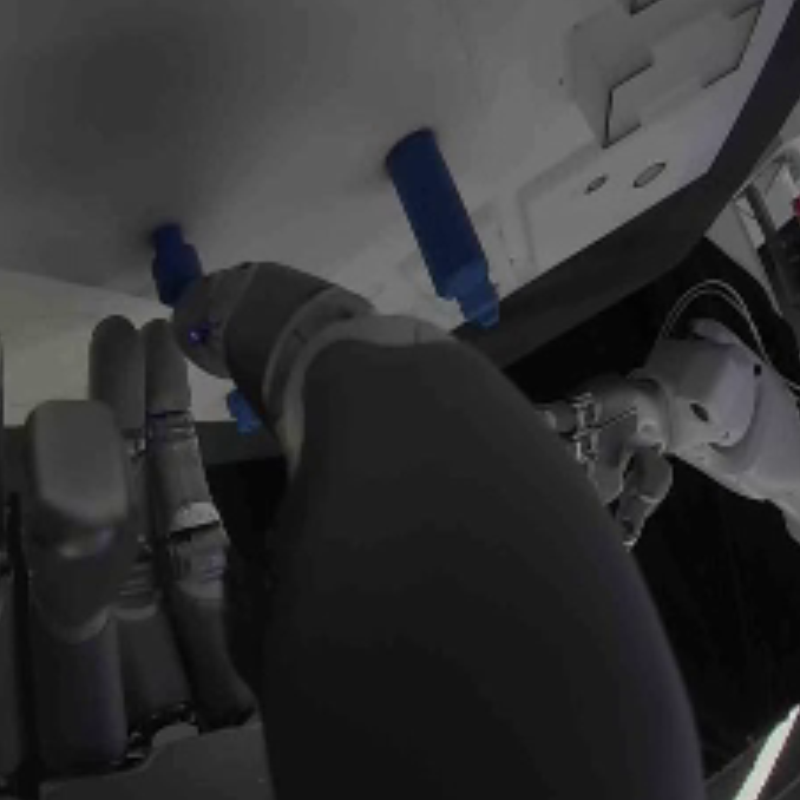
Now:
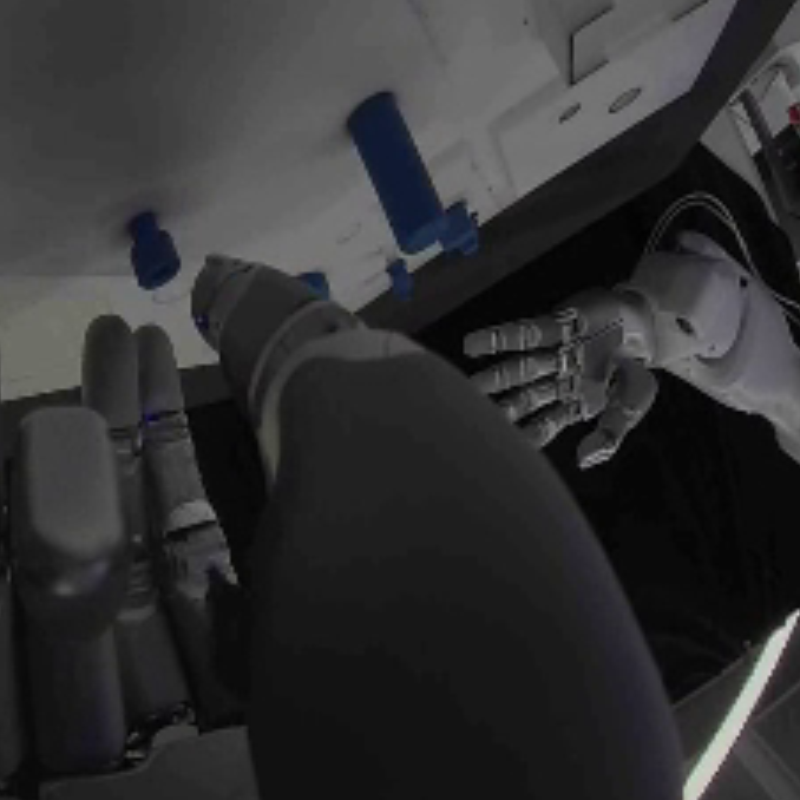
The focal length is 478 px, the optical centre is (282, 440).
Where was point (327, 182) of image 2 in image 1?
[356, 229]
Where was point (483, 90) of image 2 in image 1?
[516, 150]
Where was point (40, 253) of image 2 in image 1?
[56, 254]
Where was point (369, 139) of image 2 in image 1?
[409, 176]
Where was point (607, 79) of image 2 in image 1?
[636, 147]
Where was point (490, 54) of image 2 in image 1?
[526, 111]
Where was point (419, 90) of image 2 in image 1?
[459, 135]
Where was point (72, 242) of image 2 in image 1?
[91, 248]
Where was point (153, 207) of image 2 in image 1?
[179, 220]
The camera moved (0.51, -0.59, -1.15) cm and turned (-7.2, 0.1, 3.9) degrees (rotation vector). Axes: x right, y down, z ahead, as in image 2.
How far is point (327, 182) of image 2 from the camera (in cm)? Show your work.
Match in image 1: (356, 229)
Lens distortion: too large to triangulate
Estimated depth ≈ 15.5 cm
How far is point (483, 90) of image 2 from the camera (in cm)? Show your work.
Match in image 1: (516, 150)
Lens distortion: too large to triangulate
Estimated depth ≈ 16.3 cm
